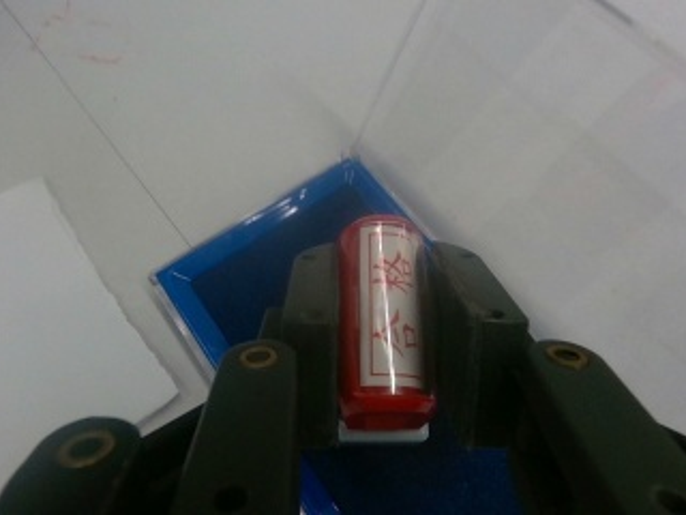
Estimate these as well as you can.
### At what distance from the camera does the spot at x=67, y=413 appear (centimetres)? Round it.
That's 15 cm.

### distance from camera to the spot at x=524, y=376 (centimetres)? Round it.
Roughly 7 cm.

### At what distance from the camera does the blue-lined box near x=243, y=282 appear (centimetres)? Round it.
15 cm.

### Tell me whether the spot at x=31, y=41 is closer to the camera than the spot at x=80, y=301.
No.

### What is the direct line distance between the spot at x=324, y=194 and the blue-lined box near x=243, y=282 (centimetres)? Round it.
Around 4 cm, point to point.

### Who's closer to the camera, the spot at x=511, y=123 or the spot at x=601, y=337?
It's the spot at x=601, y=337.

